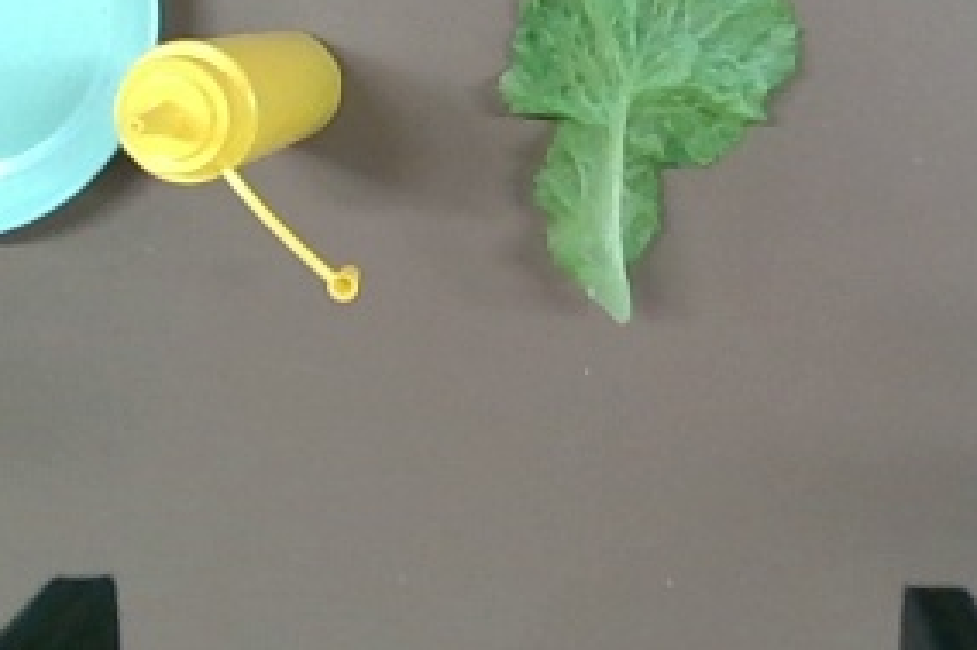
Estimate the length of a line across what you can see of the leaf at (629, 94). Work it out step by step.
Physical span ≈ 10.3 cm
Endpoints: (521, 20), (719, 157)
Span in pixels = √((719 - 521)² + (157 - 20)²) = 241 px
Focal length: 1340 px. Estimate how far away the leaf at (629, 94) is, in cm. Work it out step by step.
Distance = focal length × physical span / span in pixels = 1340 × 10.3 / 241 = 57.3 cm
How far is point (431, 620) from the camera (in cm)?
60.4
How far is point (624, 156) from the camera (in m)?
0.560
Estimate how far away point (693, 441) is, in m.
0.592
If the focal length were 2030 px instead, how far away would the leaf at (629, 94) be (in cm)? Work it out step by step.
Distance = focal length × physical span / span in pixels = 2030 × 10.3 / 241 = 86.8 cm
